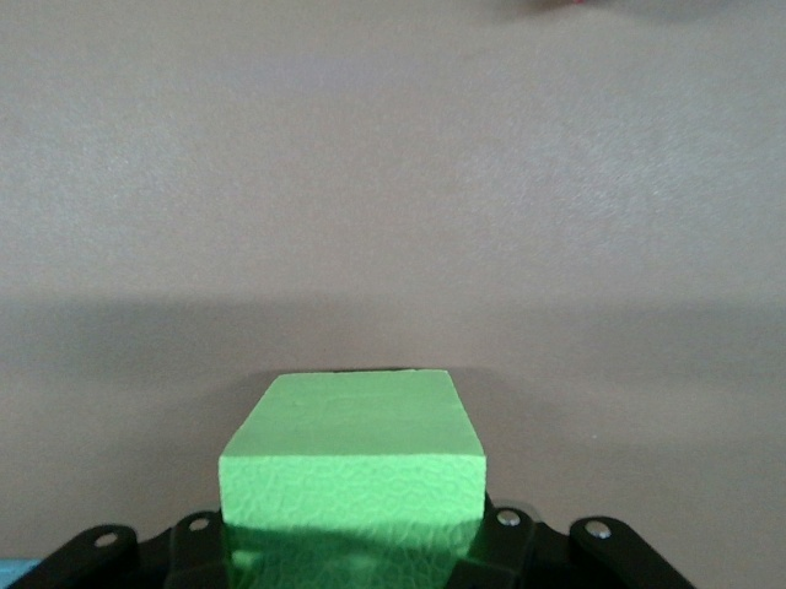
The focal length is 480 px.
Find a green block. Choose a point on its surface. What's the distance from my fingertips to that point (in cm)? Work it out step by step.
Where the fingertips would meet: pixel (364, 469), depth ≈ 16.4 cm
Green block: pixel (353, 471), depth ≈ 10.8 cm
Forward = object depth - fingertip depth = 10.8 - 16.4 = -5.6 cm
Right of the fingertips ≈ 0.1 cm
Down from the fingertips ≈ -2.0 cm
Total distance = sqrt(forward^2 + right^2 + down^2) = sqrt((-5.6)^2 + 0.1^2 + (-2.0)^2) = 5.9 cm
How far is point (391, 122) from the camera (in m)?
0.179
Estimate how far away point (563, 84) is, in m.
0.177
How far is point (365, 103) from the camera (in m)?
0.178
